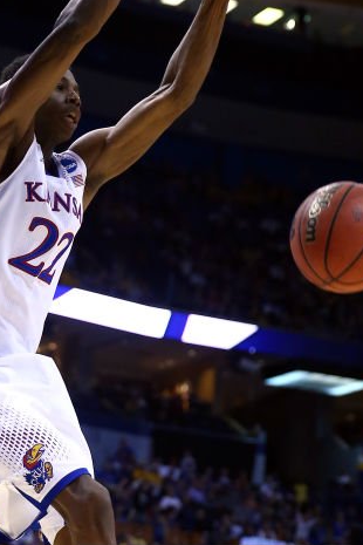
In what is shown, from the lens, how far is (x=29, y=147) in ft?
13.9

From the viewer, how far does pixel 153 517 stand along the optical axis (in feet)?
66.2

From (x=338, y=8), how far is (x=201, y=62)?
21.6 m

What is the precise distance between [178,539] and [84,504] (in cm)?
1646

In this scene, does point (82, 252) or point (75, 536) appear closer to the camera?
point (75, 536)

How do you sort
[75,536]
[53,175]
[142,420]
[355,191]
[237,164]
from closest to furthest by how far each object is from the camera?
[75,536]
[53,175]
[355,191]
[142,420]
[237,164]

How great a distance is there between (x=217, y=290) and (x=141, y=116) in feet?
64.8

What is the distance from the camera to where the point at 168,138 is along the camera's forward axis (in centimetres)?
2670

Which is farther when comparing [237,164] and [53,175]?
[237,164]

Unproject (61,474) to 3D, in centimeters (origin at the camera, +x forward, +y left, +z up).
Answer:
(375, 32, -53)

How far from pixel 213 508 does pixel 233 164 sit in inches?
314

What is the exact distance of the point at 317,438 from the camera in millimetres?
25426

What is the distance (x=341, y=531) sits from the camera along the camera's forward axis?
22434 mm

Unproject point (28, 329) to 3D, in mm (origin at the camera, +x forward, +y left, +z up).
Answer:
(4252, 456, -171)

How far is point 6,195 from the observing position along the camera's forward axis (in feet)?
13.7

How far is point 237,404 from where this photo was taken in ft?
87.7

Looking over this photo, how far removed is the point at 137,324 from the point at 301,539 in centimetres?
410

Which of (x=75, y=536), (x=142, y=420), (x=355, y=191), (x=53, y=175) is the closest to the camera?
(x=75, y=536)

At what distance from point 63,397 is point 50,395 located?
0.05 metres

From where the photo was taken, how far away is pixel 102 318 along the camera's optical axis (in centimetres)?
2269

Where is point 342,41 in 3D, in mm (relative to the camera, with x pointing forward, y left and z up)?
(26018, -2880, 4113)

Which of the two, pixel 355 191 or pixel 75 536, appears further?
pixel 355 191

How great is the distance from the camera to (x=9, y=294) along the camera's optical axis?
420 cm
